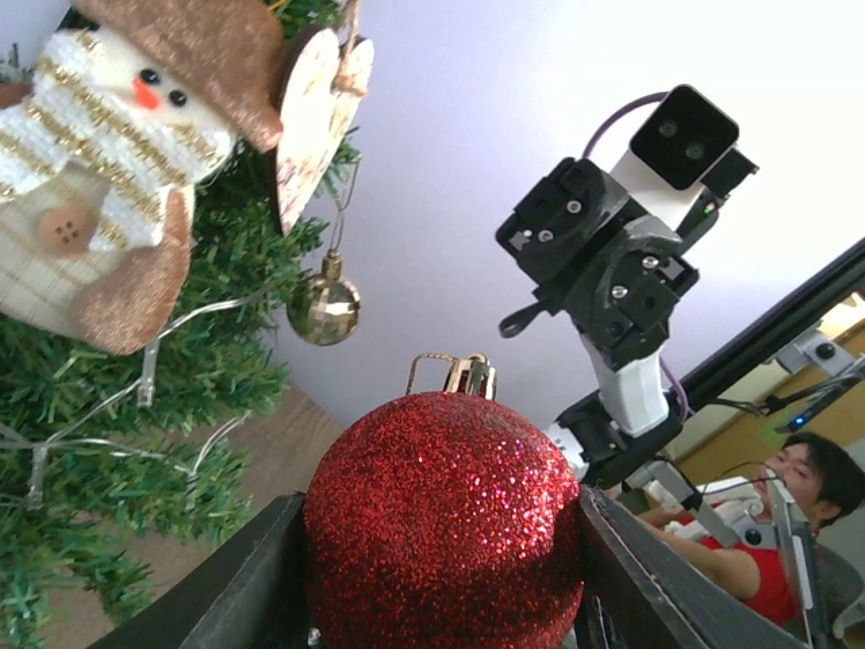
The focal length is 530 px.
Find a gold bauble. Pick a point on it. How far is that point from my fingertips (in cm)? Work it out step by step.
Where the fingertips would meet: at (441, 522), depth ≈ 9.5 cm
Gold bauble: at (326, 303), depth ≈ 26.5 cm
Ahead = object depth - fingertip depth = 26.5 - 9.5 = 17.0 cm
Right of the fingertips ≈ -5.6 cm
Down from the fingertips ≈ -4.8 cm
Total distance = √(ahead² + right² + down²) = √(17.0² + (-5.6)² + (-4.8)²) = 18.5 cm
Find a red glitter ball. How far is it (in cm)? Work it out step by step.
Position in the image: (439, 510)
Edges: (304, 520), (577, 520)
Apparent size = 577 - 304 = 273 px
Physical size ≈ 4.0 cm
Distance from the camera = focal length × physical size / apparent size = 530 × 4.0 / 273 = 7.8 cm
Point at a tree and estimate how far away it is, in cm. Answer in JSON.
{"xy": [127, 490], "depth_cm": 20.8}
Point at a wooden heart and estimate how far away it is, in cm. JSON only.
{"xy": [316, 111], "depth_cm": 18.1}
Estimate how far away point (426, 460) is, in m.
0.076
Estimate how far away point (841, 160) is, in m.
0.704
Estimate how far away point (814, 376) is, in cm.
75.4
